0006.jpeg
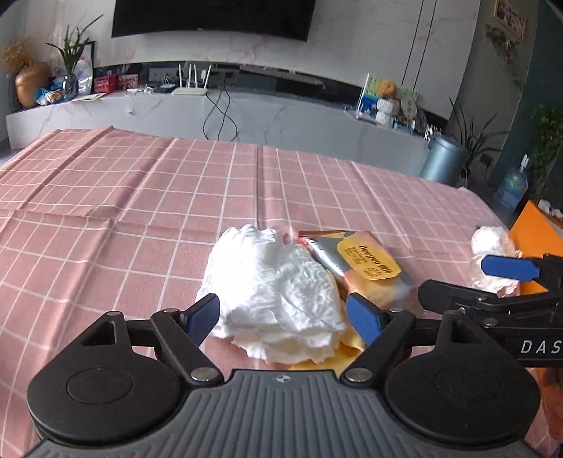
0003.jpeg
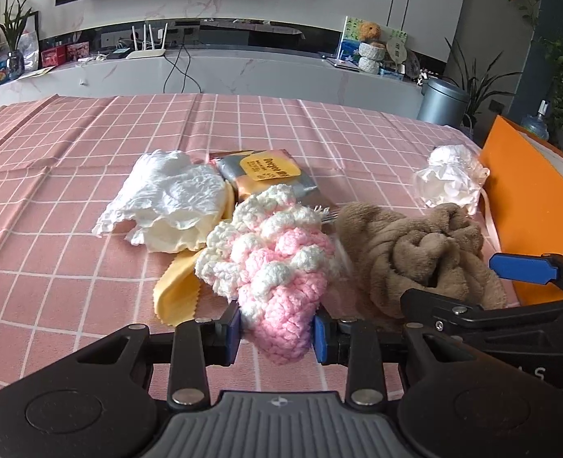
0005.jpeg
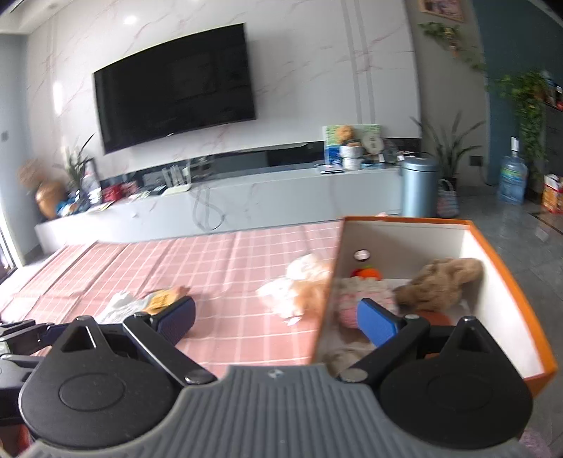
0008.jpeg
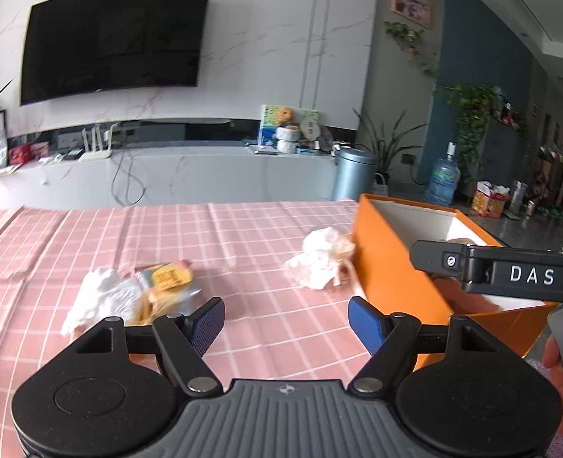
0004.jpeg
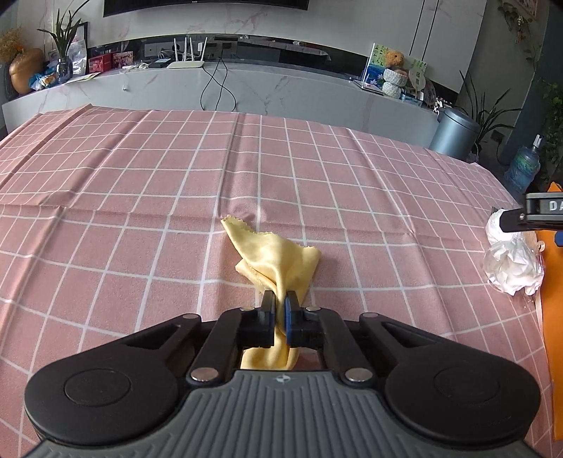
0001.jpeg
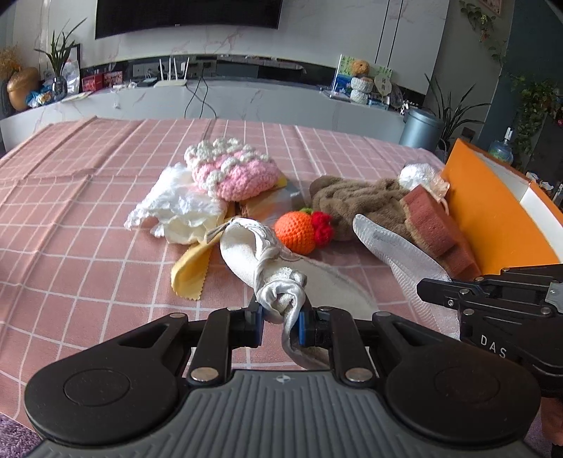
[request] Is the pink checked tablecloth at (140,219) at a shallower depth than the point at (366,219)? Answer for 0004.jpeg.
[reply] yes
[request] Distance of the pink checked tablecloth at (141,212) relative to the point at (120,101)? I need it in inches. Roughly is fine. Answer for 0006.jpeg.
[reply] 55in
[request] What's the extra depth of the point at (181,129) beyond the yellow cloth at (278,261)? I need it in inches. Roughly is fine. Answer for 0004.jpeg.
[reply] 7in
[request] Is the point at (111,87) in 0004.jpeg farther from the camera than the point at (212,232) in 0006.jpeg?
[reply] yes
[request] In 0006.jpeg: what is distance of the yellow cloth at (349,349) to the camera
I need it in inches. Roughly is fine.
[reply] 7in
